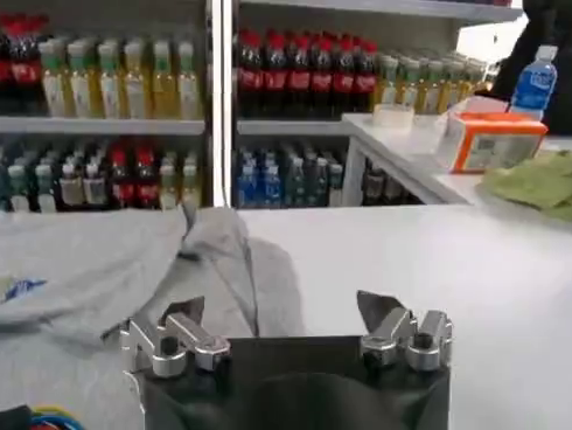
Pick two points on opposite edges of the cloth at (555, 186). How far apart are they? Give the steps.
Physical size ≈ 9.2 cm
Opposite edges: (555, 152), (555, 216)
Size in the image = 216 - 152 = 64 px
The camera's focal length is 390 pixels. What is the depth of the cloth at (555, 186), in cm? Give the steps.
Distance from the camera = focal length × physical size / size in the image = 390 × 9.2 / 64 = 56.1 cm
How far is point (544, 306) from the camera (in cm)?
34.5
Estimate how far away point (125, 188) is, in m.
1.184
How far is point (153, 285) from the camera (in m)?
0.333
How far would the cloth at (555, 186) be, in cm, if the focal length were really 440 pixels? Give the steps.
Distance from the camera = focal length × physical size / size in the image = 440 × 9.2 / 64 = 63.2 cm
